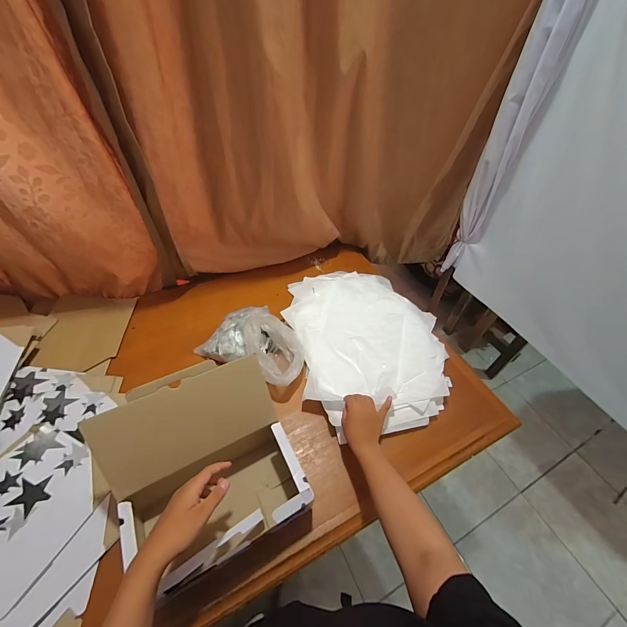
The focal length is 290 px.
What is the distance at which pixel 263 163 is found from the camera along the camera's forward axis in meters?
0.703

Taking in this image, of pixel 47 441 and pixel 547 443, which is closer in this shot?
pixel 47 441

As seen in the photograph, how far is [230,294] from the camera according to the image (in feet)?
2.978

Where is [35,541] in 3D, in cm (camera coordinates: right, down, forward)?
(-45.7, 37.5, 48.2)

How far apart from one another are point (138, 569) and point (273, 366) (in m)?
0.381

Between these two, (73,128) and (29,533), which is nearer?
(29,533)

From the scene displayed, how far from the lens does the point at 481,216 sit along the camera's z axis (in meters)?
0.939

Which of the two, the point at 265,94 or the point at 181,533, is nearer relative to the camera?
the point at 181,533

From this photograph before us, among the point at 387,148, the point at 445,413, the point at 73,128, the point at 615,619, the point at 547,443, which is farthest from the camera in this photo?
the point at 547,443

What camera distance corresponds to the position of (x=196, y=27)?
52.4 centimetres

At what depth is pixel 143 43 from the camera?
0.516 meters

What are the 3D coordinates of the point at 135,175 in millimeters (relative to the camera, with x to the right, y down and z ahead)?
(-377, -291, 619)

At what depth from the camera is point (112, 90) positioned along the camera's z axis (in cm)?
50.7

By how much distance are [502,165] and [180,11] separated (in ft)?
2.765

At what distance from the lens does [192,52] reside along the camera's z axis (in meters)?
0.554

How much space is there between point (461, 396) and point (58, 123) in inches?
39.31

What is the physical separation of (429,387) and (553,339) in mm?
552

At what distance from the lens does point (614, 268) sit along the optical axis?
73.5 cm

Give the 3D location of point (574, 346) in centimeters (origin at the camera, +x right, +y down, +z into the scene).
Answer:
(77.8, 9.8, 87.2)

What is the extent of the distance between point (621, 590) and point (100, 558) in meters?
1.792

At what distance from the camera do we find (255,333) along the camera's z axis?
681mm

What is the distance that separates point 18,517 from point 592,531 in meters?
1.932

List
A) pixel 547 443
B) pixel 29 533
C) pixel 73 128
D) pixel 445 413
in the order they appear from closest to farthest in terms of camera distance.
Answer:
pixel 29 533, pixel 73 128, pixel 445 413, pixel 547 443
